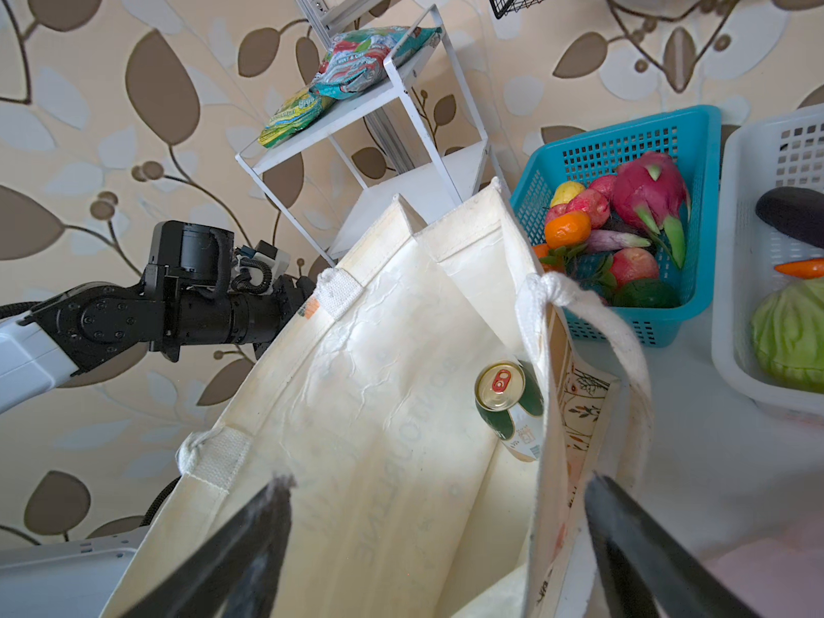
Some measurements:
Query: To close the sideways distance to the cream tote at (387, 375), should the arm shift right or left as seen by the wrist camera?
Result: left
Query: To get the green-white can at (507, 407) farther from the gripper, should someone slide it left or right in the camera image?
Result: right
